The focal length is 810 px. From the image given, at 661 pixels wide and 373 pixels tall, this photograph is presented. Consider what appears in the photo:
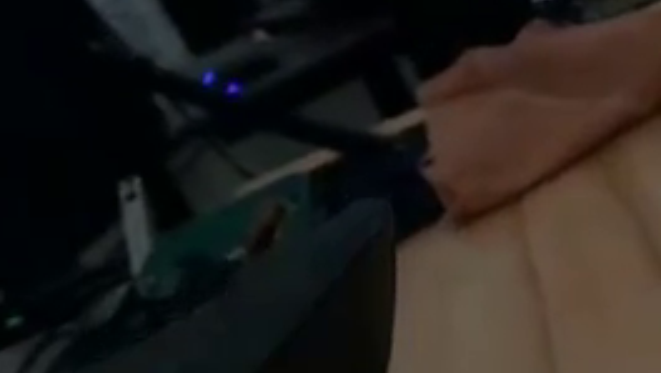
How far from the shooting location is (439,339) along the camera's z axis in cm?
52.5

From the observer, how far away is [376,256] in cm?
9.3

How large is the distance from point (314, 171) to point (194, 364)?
0.79 metres

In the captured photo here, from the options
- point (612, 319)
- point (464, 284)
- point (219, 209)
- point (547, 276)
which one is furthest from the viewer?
point (219, 209)

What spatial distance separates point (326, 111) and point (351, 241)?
1.10 m

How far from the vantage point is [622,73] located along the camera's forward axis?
64.0 centimetres

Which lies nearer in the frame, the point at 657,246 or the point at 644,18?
the point at 657,246

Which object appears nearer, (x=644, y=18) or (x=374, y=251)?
(x=374, y=251)

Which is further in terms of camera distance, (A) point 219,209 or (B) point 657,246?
(A) point 219,209

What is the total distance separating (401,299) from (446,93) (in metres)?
0.22

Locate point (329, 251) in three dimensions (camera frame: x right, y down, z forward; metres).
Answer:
(0.000, 0.007, 0.090)

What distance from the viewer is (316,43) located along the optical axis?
122.7 centimetres

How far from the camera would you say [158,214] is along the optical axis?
827 mm

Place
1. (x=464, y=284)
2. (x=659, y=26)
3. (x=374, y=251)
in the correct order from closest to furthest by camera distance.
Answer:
(x=374, y=251) → (x=464, y=284) → (x=659, y=26)

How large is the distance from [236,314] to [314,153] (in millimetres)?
923

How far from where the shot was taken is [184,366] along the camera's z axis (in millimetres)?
68

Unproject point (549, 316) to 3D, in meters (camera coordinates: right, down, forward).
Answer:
(0.130, 0.078, 0.482)

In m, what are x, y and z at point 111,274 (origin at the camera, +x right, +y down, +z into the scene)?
(-0.204, 0.081, 0.865)

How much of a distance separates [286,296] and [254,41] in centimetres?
138.4

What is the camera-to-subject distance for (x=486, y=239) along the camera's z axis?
0.60m

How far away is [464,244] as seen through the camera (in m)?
0.61

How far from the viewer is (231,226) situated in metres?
0.79

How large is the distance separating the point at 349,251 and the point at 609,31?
62.2 centimetres
